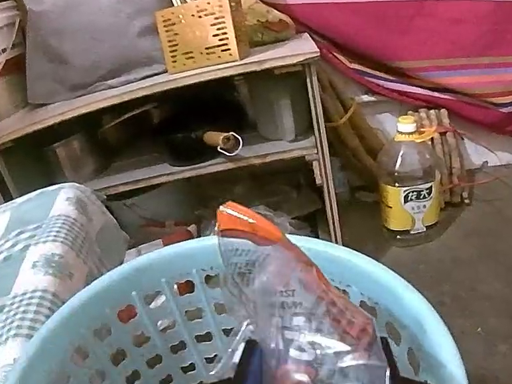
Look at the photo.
State whether the light blue basket at 93,380 lies to the right or left of the bottle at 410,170 as seen in the image.
(1) left
(2) right

(1) left

To head to the bottle, should the light blue basket at 93,380 move down or up in the image?
(1) down
(2) up

(2) up

would the light blue basket at 93,380 travel farther from the camera or closer to it on its way to the bottle?
(1) closer
(2) farther

(2) farther

is the bottle narrow enough for a gripper opening of 15 inches?
(1) No
(2) Yes

(2) Yes

